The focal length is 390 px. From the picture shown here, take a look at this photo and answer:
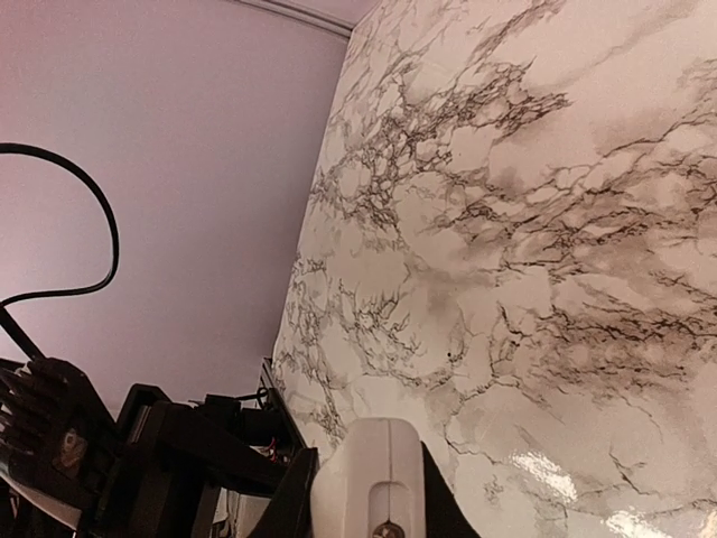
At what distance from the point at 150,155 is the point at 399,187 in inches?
20.47

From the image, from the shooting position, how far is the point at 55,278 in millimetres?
599

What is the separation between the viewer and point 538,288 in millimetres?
201

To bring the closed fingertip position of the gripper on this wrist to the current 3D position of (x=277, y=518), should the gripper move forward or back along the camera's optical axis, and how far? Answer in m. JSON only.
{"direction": "back", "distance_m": 0.027}

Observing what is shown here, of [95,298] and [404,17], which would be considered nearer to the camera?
[404,17]

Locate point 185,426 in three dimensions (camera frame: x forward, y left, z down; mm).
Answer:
(139, 67, 65)

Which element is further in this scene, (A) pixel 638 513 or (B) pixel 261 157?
(B) pixel 261 157

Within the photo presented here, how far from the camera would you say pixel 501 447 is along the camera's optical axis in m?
0.197

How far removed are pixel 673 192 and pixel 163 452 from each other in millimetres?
249

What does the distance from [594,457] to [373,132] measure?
0.428m

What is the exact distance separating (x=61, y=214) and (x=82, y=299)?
170 millimetres

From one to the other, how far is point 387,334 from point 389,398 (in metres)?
0.059

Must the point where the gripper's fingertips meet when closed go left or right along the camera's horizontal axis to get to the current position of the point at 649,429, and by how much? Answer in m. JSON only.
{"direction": "right", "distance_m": 0.126}

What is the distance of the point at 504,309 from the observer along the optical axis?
223 mm

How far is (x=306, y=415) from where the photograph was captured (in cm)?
49.5

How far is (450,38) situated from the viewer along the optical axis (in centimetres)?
33.4

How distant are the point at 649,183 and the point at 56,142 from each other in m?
0.851

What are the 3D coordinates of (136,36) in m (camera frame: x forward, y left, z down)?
(0.602, 0.432, -0.464)

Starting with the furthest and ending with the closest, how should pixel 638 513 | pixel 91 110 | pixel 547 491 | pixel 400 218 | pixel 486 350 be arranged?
1. pixel 91 110
2. pixel 400 218
3. pixel 486 350
4. pixel 547 491
5. pixel 638 513

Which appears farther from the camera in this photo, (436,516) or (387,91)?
(387,91)

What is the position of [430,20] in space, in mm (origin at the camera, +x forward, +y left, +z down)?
(380, -94, -284)

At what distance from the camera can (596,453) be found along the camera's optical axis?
0.142 meters

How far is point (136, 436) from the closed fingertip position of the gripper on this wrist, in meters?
0.103

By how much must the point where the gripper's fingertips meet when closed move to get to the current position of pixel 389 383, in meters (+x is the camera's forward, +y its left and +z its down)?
(0.234, -0.032, 0.052)

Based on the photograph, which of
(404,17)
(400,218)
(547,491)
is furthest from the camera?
(404,17)

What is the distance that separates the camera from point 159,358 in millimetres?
692

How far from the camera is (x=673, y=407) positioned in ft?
0.372
